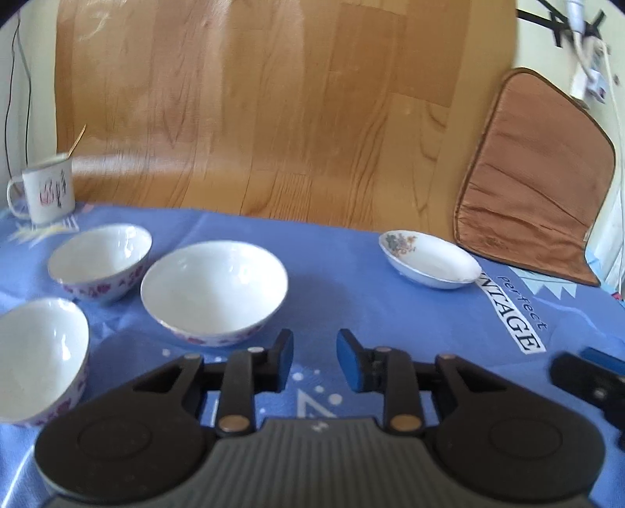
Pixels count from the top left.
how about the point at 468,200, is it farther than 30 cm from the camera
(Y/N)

Y

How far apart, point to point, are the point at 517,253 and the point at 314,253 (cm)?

It's about 33.6 cm.

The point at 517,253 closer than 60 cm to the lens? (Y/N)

Y

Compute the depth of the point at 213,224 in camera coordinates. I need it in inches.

Roughly 12.9 in from the viewpoint.

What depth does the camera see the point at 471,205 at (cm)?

About 40.2 cm from the camera.

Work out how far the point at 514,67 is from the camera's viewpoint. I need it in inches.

Looks like 11.3 in.

